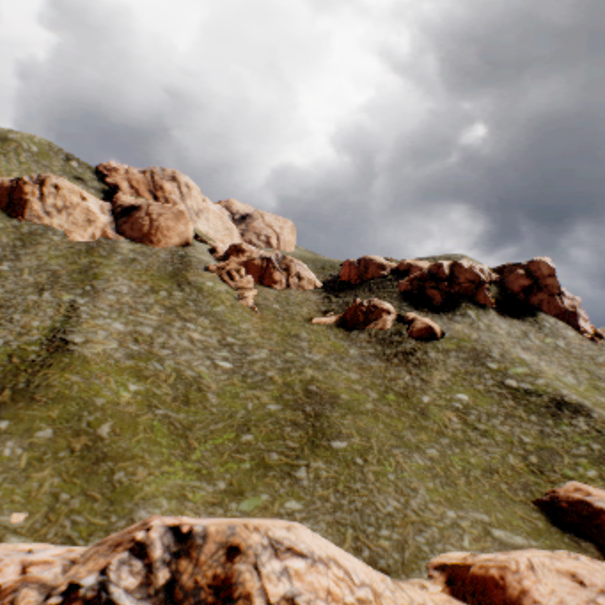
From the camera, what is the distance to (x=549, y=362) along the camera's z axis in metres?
56.7

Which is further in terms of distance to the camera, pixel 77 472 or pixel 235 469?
pixel 235 469

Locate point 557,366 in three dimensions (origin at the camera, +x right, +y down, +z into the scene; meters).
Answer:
(26.18, 6.49, 56.23)

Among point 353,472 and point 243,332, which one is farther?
point 243,332

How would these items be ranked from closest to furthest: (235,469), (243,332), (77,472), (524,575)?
(524,575), (77,472), (235,469), (243,332)

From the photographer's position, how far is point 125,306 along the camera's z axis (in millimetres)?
55304

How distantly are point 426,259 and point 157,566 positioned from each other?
59840 mm

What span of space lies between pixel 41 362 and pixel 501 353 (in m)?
40.7

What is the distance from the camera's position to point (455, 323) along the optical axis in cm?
6153

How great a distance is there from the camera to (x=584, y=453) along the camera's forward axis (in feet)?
136

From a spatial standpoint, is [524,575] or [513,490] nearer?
[524,575]

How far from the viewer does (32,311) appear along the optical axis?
5131 centimetres

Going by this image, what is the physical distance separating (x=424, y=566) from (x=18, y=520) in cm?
2017

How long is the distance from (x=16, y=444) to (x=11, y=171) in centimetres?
5961

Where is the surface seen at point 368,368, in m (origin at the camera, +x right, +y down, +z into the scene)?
(6.30, 6.03, 52.69)

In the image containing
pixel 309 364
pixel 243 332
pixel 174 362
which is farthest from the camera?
pixel 243 332

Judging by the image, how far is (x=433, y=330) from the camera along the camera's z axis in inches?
2246

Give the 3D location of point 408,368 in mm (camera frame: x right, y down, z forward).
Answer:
(10165, 6097, 52892)

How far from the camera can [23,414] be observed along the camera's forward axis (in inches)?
1489

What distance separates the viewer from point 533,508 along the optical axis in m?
35.5

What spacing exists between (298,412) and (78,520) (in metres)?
17.5

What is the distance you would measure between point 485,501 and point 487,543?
168 inches

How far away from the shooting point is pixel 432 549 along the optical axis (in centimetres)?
3004
